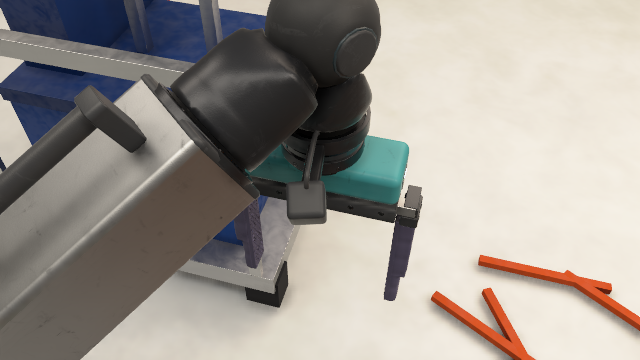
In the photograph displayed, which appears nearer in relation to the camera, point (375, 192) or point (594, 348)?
point (375, 192)

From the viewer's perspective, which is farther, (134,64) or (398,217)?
(134,64)

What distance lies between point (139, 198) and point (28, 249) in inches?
2.77

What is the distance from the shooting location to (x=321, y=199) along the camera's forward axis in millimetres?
349

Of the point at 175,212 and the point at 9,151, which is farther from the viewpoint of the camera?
the point at 9,151

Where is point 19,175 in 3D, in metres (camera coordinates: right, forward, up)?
(-0.153, 0.290, 0.002)

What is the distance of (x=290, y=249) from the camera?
1968 millimetres

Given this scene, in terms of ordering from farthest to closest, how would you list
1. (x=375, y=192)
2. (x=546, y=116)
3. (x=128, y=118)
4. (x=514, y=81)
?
(x=514, y=81)
(x=546, y=116)
(x=375, y=192)
(x=128, y=118)

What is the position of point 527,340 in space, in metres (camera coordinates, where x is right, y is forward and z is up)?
(0.680, 1.869, -0.526)

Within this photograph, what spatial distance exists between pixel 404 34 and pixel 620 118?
1159mm

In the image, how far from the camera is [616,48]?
3.03 meters

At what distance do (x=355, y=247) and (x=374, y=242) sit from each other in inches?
2.99

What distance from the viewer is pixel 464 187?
7.656ft

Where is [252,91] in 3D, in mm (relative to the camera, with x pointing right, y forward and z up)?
(-38, 324, 50)

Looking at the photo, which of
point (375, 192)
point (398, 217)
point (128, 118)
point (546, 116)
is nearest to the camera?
point (128, 118)

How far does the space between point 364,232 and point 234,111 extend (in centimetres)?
187.4

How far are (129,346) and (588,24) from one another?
2.88m

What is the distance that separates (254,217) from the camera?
0.53 meters

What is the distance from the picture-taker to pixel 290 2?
0.33 m

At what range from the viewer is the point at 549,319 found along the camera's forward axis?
192.2cm

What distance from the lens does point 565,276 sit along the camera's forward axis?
1.99m

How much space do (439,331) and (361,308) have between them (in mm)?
268

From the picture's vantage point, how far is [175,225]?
0.33 metres
